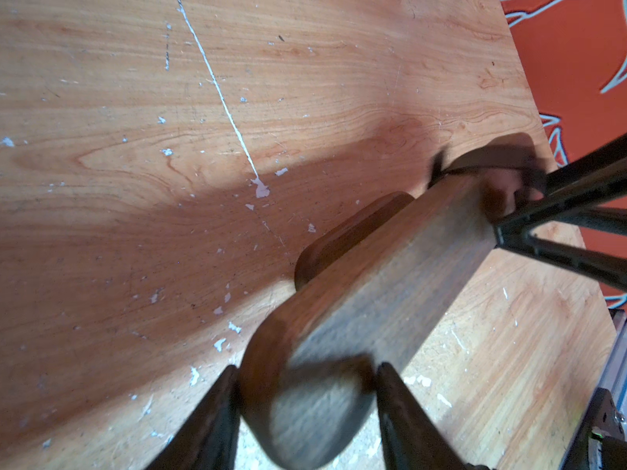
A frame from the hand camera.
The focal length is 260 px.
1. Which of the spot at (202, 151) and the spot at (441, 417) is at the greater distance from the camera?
The spot at (441, 417)
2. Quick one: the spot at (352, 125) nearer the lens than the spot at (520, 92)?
Yes
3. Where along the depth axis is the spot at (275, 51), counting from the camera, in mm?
Roughly 200 mm
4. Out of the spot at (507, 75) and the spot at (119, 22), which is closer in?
The spot at (119, 22)
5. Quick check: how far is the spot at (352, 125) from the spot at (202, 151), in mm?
Roughly 131 mm
